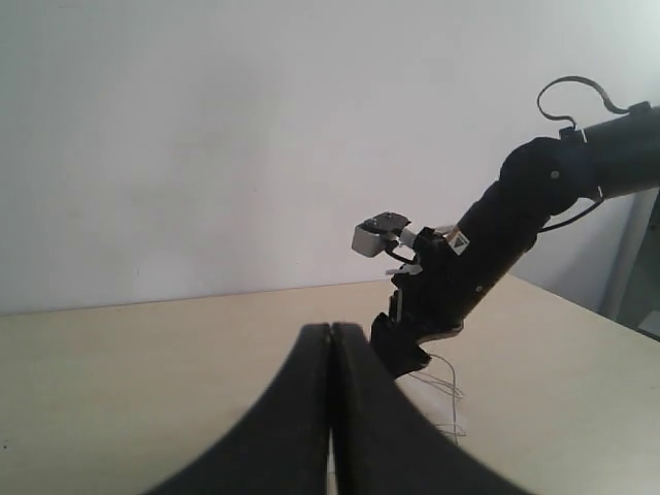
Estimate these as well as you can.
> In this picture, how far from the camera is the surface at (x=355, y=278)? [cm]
From where the picture was taken, the surface at (x=355, y=278) is about 88.2 cm away.
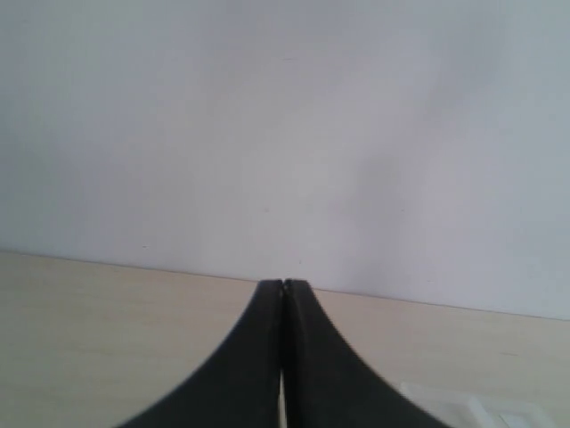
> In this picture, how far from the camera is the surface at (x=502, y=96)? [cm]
From where the picture was taken, the surface at (x=502, y=96) is about 69.0 cm away.
